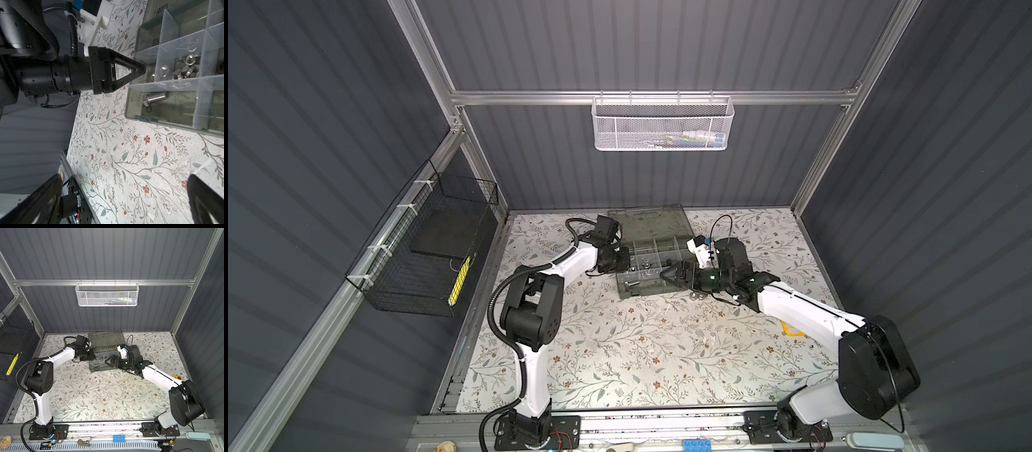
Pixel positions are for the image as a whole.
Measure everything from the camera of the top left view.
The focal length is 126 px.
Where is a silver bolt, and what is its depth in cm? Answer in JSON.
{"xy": [155, 97], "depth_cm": 26.0}
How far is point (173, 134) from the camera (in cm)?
23.9
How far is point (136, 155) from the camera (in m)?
0.300
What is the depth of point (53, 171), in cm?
70.6
